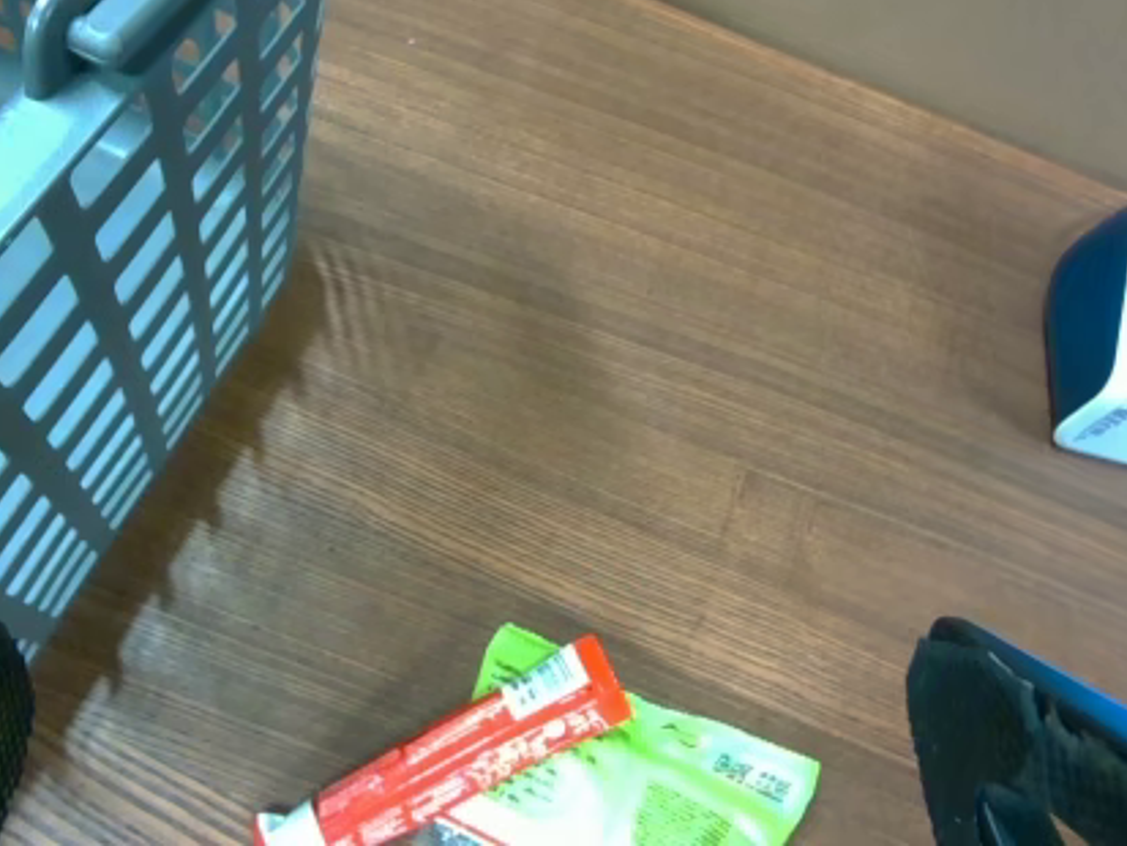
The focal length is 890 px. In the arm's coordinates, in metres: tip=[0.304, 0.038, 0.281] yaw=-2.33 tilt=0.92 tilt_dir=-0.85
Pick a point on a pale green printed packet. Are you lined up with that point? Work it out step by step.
Pale green printed packet: at (669, 781)
Where the gripper would land if lowered straight down: (377, 758)
Error right in the image: about 0.114 m
Error up in the image: about -0.007 m
Image right, in the arm's axes = (cos(yaw), sin(yaw)) = (cos(-2.33), sin(-2.33)) = (-0.688, -0.725)
Image up, in the arm's axes = (-sin(yaw), cos(yaw)) = (0.725, -0.688)
Move = error right * image right + error up * image up = 0.114 * (-0.688, -0.725) + (-0.007) * (0.725, -0.688) = (-0.084, -0.078) m
Goal = tip + move = (0.304, 0.038) + (-0.084, -0.078) = (0.220, -0.040) m
Distance to move = sqrt((-0.084)^2 + (-0.078)^2) = 0.115 m
Lined up (within 0.02 m)? 0.115 >= 0.02, so no
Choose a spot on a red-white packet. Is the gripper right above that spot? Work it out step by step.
Red-white packet: at (560, 705)
Where the gripper would land if lowered straight down: (377, 758)
Error right in the image: about 0.068 m
Error up in the image: about 0.019 m
Image right, in the arm's axes = (cos(yaw), sin(yaw)) = (cos(-2.33), sin(-2.33)) = (-0.688, -0.725)
Image up, in the arm's axes = (-sin(yaw), cos(yaw)) = (0.725, -0.688)
Move = error right * image right + error up * image up = 0.068 * (-0.688, -0.725) + 0.019 * (0.725, -0.688) = (-0.033, -0.062) m
Goal = tip + move = (0.304, 0.038) + (-0.033, -0.062) = (0.271, -0.024) m
Distance to move = sqrt((-0.033)^2 + (-0.062)^2) = 0.070 m
Lined up (within 0.02 m)? 0.070 >= 0.02, so no
